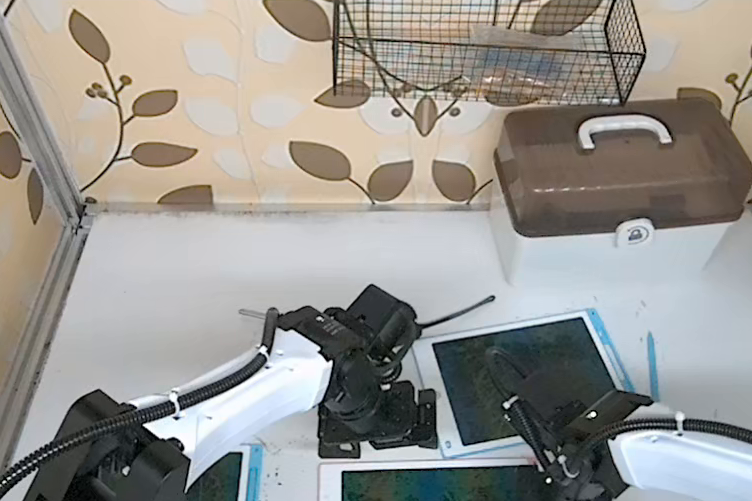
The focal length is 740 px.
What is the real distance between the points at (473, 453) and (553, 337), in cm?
22.1
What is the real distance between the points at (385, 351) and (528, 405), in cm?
15.4
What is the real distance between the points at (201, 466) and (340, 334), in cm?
19.2
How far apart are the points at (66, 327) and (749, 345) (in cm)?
99.7
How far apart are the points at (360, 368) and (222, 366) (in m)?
0.133
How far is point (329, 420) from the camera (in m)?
0.819
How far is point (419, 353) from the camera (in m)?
1.049
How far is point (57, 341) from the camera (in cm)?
108.8
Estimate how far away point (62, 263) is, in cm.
122.7
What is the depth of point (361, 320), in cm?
72.6
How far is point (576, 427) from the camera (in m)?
0.669
